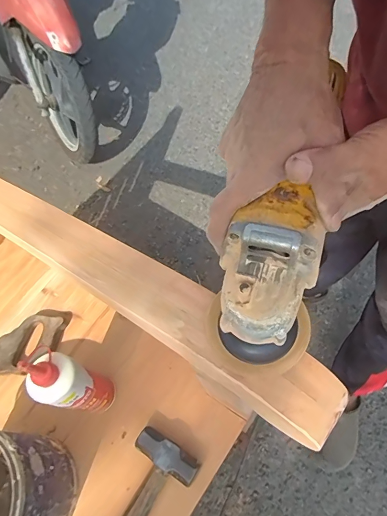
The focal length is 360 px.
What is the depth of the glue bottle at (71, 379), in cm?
54.1
